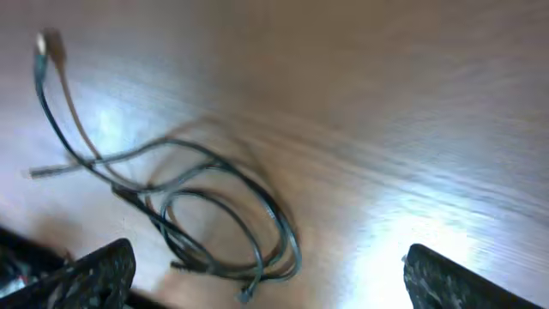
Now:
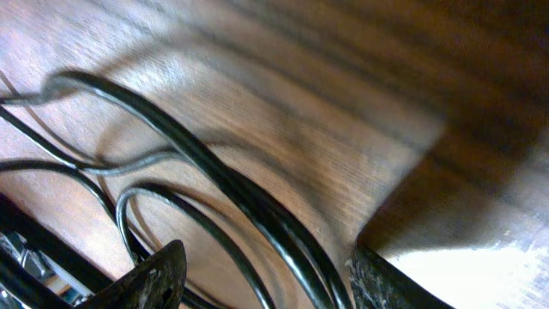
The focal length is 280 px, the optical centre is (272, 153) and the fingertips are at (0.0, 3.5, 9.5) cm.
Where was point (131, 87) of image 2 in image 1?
[186, 141]
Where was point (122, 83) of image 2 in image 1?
[181, 139]
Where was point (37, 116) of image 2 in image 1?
[112, 170]
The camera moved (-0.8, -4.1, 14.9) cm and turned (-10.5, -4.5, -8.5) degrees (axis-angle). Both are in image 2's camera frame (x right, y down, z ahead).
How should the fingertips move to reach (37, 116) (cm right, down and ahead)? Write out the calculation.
Same point in image 1: (112, 170)
Lens distortion: small
Corrected for the turn = (112, 170) rotated by (10.5, 4.5, 8.5) degrees = (141, 97)
Parallax in x = 141 - 37 = 104 px
Pixels from centre = 141 - 272 = -131 px
Depth = (focal length * move right - pixels from centre * move ahead) / parallax = (280 * (-0.8) - (-131) * 14.9) / 104 = (-224 - (-1951.9)) / 104 = 1727.9 / 104 = 16.6 cm
Right of the camera ~ -14.1 cm
Down from the camera ~ -2.3 cm
From the fingertips = (right, down, depth) - fingertips = (-14.1, -2.3, 16.6) - (0.0, 3.5, 9.5) = (-14.1, -5.8, 7.1) cm
Between the fingers? no
